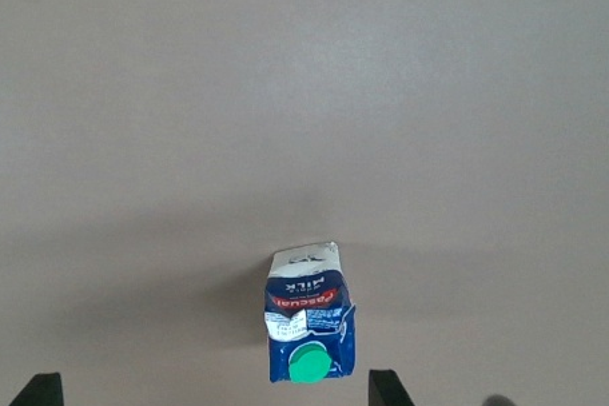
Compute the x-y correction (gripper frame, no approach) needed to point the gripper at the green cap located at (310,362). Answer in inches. 2.4 inches to the right / 4.0 inches down
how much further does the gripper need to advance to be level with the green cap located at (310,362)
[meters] 0.228 meters
